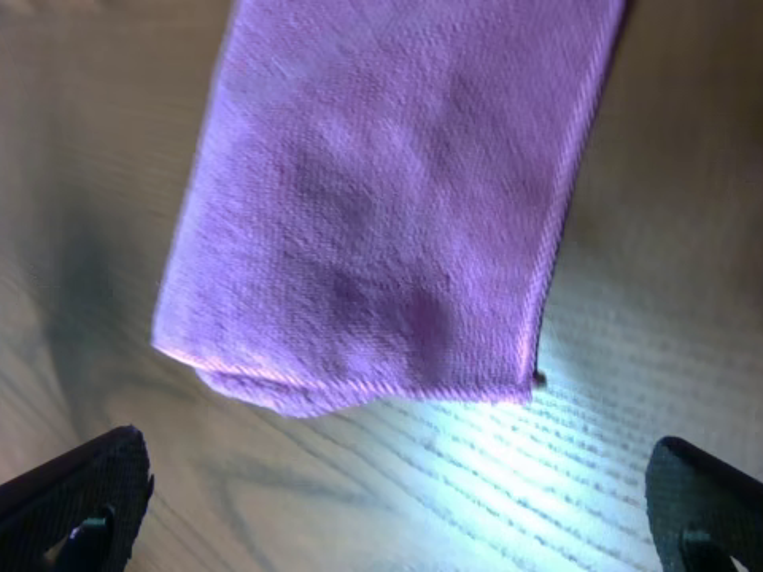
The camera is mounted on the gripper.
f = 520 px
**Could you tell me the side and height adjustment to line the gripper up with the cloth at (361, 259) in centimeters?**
left 1.0 / up 1.3

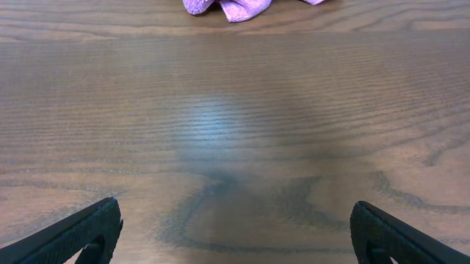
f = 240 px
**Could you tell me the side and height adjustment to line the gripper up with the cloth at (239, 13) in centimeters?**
right 0.6 / up 8.1

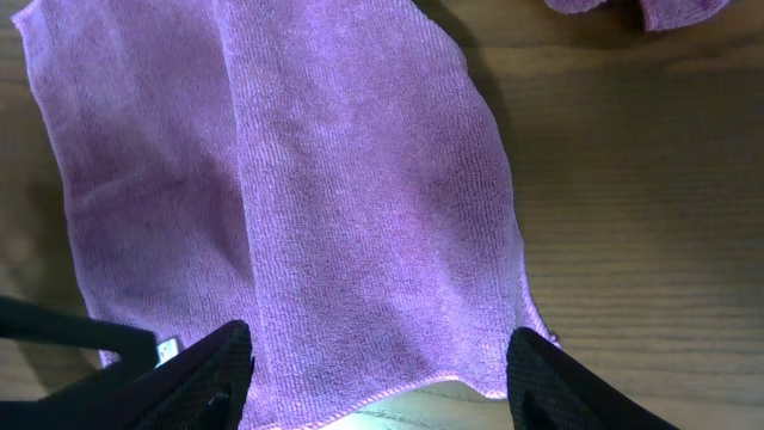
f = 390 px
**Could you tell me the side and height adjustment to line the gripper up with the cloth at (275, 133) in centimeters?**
left 5.0 / up 2.9

